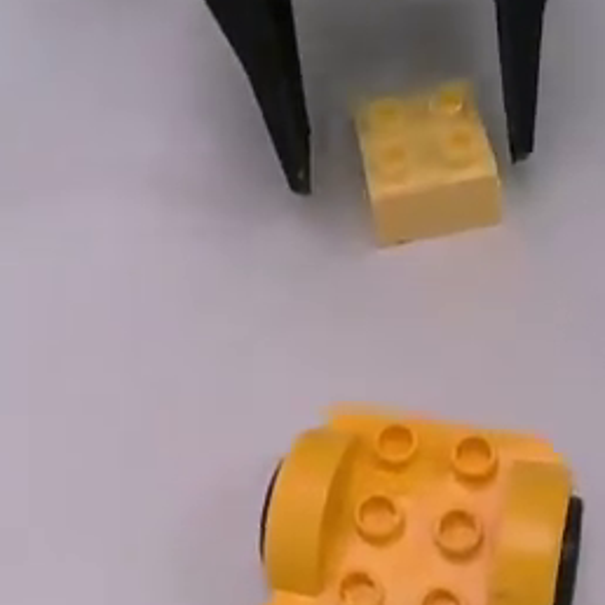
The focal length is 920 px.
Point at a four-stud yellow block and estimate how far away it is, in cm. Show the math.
Position in the image: (427, 155)
Edge pixels: (415, 95), (442, 233)
Size in pixels = sqrt((442 - 415)^2 + (233 - 95)^2) = 141 px
True size: about 3.8 cm
Depth = focal length * true size / size in pixels = 920 * 3.8 / 141 = 24.8 cm
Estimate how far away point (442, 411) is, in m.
0.215
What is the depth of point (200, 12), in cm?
30.9
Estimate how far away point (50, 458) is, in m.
0.230
